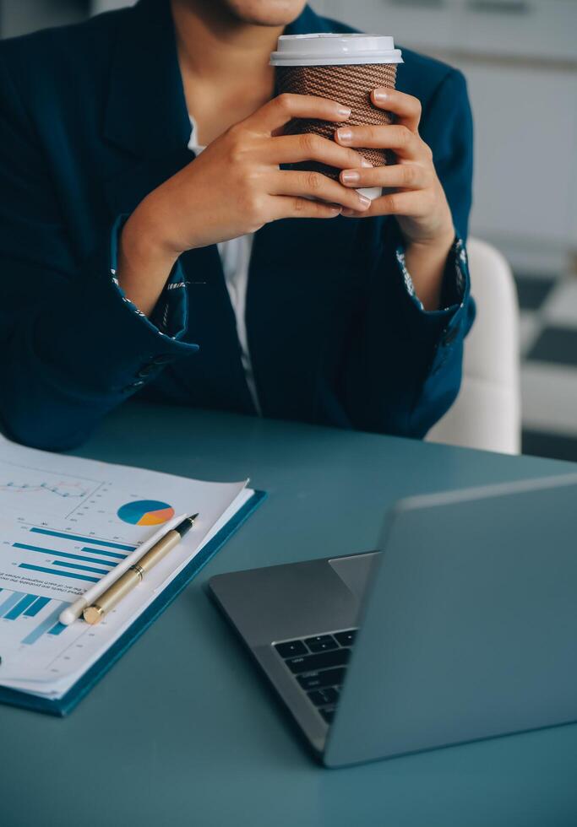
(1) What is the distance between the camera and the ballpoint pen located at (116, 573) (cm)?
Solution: 103.9
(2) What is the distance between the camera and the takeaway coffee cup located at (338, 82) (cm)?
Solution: 109.0
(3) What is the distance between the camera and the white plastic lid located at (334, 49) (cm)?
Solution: 106.5
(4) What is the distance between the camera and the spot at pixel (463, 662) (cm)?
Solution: 88.6
